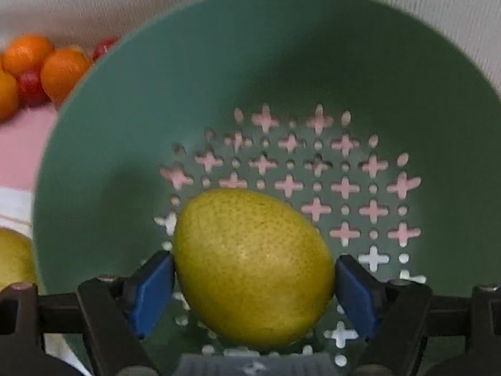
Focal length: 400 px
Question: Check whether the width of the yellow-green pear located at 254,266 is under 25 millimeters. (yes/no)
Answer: No

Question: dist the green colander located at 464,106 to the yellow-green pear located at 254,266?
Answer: 11.5 centimeters or so.

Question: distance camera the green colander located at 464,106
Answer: The green colander located at 464,106 sits about 15.6 centimeters away.

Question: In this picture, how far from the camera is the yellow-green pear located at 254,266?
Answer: It's about 11.1 centimeters away.

